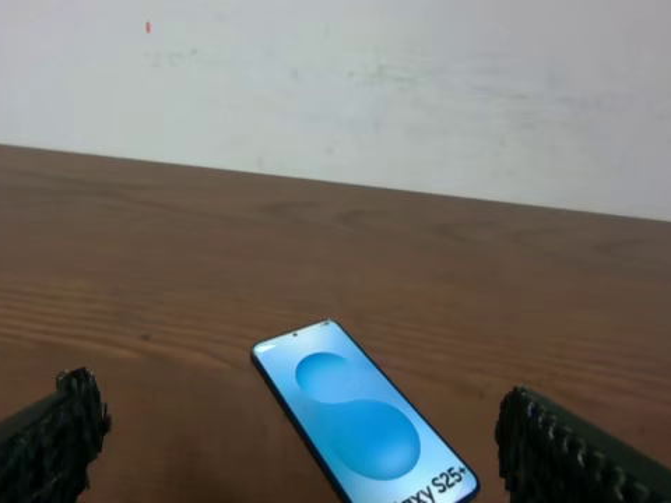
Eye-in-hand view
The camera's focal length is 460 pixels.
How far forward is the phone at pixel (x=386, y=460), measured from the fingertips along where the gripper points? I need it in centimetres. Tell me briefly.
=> That'd be 11.3 cm.
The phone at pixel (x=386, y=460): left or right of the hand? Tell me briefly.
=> I'm going with right.
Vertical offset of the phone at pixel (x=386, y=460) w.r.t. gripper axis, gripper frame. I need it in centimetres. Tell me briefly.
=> Should be 15.3 cm down.
